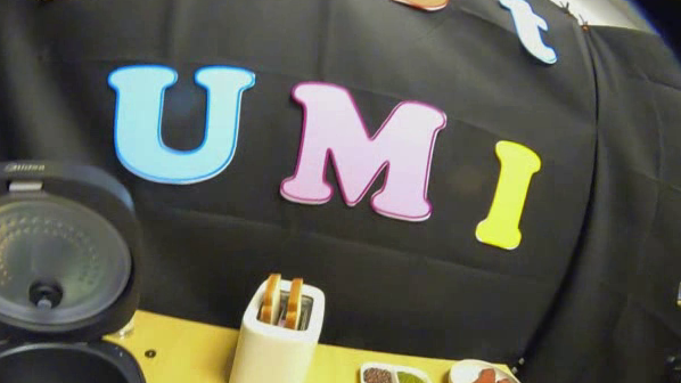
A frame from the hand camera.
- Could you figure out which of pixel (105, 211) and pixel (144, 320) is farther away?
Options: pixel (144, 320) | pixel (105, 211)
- pixel (144, 320)
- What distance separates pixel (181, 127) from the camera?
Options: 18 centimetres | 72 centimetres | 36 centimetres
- 72 centimetres
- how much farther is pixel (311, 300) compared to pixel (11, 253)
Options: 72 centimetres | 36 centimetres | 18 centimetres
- 36 centimetres
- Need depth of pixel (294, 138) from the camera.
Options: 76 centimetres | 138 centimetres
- 76 centimetres
